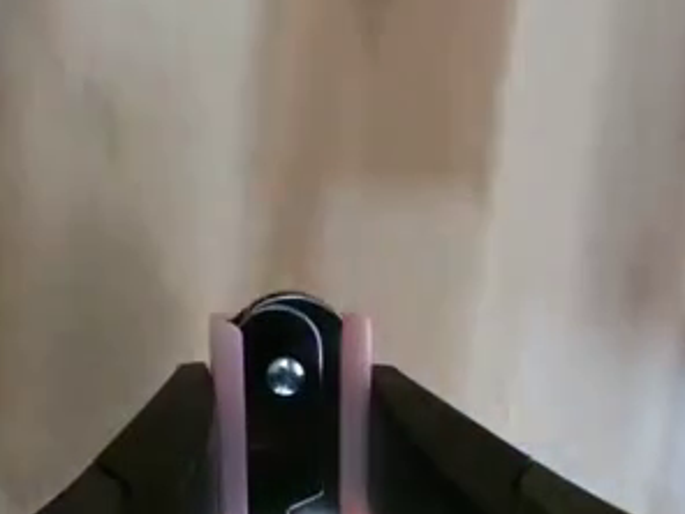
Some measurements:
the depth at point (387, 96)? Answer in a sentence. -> The range from the camera to point (387, 96) is 0.127 metres.
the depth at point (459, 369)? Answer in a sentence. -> The range from the camera to point (459, 369) is 0.138 metres.
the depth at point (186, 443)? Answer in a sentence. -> The range from the camera to point (186, 443) is 0.078 metres.
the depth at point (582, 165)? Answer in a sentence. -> The range from the camera to point (582, 165) is 0.142 metres.
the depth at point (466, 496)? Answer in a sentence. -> The range from the camera to point (466, 496) is 0.070 metres.
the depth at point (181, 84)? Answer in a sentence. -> The range from the camera to point (181, 84) is 0.115 metres.
